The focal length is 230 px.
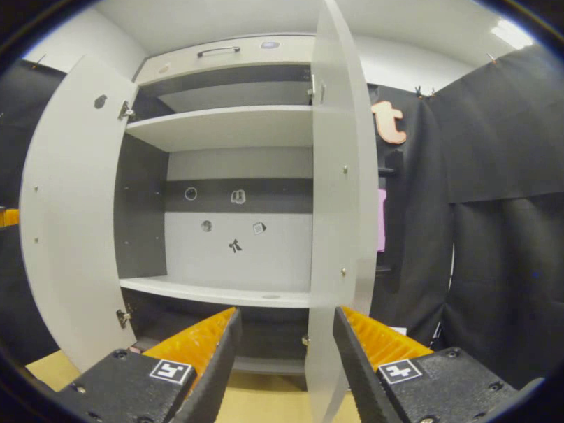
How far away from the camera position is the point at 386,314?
911 mm

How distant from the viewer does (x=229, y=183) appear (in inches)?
27.67

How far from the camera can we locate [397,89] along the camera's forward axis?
3.237 feet

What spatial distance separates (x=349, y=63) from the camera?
15.6cm

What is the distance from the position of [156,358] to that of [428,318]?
4.290ft

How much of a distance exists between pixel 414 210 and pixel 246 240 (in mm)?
774

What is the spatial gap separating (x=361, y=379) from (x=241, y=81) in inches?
26.49

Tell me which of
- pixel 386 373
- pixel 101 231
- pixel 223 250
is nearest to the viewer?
pixel 386 373

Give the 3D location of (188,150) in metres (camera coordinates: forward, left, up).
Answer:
(0.698, 0.320, 0.240)

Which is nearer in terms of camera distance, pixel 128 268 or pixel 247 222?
pixel 128 268

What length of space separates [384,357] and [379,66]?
1.54 meters

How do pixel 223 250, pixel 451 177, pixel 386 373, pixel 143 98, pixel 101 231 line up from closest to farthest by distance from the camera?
1. pixel 386 373
2. pixel 101 231
3. pixel 143 98
4. pixel 223 250
5. pixel 451 177

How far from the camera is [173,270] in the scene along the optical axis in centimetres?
69.7

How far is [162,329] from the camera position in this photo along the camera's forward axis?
1.618 ft

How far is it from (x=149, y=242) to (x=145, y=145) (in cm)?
33.1

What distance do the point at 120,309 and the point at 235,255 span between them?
1.344ft

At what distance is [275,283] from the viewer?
68.9 cm

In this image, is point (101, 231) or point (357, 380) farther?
point (101, 231)

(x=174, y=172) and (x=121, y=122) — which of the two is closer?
(x=121, y=122)

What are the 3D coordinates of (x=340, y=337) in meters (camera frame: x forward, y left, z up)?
(0.115, -0.036, -0.088)

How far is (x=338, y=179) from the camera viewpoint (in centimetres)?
21.3

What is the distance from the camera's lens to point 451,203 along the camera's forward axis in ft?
2.93

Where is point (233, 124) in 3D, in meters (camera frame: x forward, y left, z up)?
(0.494, 0.115, 0.239)
